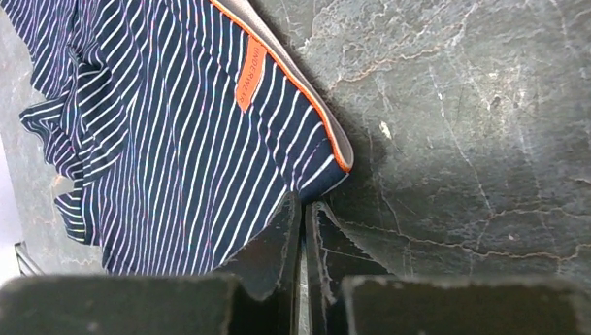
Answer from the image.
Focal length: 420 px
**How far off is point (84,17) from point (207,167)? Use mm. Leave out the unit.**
149

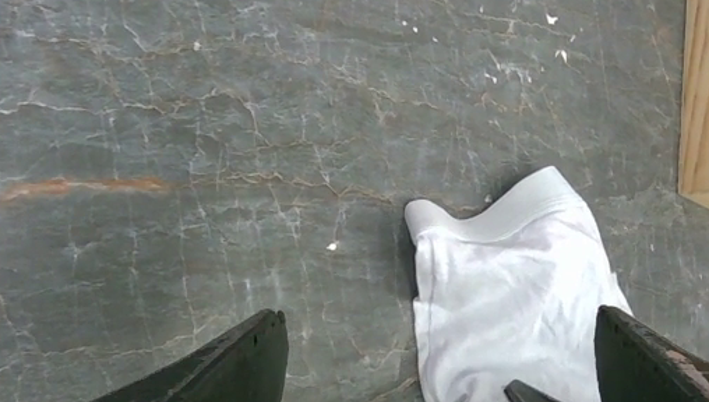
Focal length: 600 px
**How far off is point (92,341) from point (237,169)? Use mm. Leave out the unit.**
90

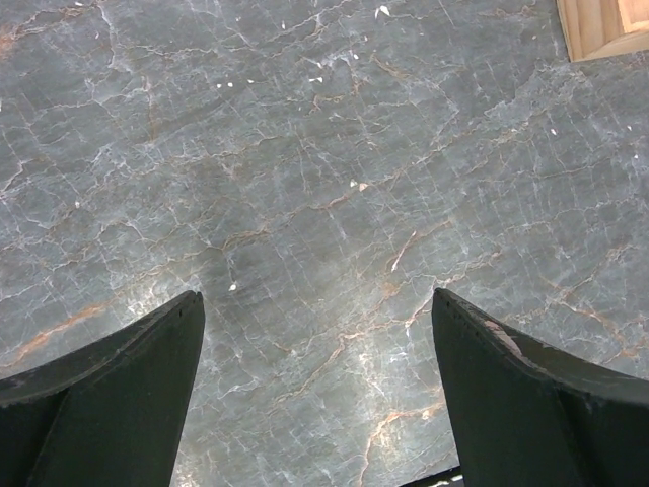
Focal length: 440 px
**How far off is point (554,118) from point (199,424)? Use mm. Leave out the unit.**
339

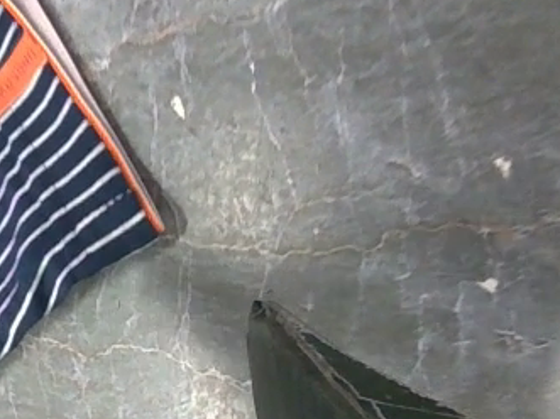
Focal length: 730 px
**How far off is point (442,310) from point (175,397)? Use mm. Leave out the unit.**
67

